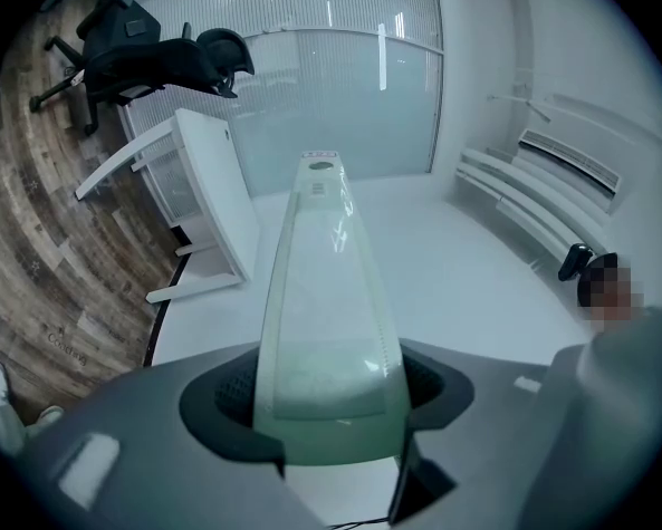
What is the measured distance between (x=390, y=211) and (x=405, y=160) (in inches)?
18.60

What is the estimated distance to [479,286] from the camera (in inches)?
31.88

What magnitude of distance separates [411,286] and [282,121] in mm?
1260

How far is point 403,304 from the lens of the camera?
2.595 ft

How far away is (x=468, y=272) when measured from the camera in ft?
2.912

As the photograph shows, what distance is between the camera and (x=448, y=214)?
136.3 cm

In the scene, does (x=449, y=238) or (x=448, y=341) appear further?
(x=449, y=238)

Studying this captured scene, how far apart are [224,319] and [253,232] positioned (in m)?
0.583

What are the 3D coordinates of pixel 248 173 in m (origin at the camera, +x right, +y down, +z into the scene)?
(-0.568, -0.624, 0.997)

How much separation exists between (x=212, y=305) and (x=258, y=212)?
0.742 meters

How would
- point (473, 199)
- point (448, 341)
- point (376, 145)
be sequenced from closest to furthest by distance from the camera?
point (448, 341)
point (376, 145)
point (473, 199)

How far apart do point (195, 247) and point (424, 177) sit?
208.2cm

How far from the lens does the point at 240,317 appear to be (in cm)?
77.7

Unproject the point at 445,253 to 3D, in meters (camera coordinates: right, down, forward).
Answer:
(0.784, -0.071, 1.014)

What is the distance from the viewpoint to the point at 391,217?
133.4cm

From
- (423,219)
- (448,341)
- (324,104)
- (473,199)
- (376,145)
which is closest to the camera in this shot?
(448,341)

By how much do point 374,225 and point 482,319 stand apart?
94.1cm

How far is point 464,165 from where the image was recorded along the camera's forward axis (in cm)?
125.5

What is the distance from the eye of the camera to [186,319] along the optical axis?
74.9 centimetres

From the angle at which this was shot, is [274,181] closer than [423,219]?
Yes

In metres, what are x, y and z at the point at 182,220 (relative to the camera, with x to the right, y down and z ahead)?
(-1.097, -0.320, 0.983)

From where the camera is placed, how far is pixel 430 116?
0.974 meters
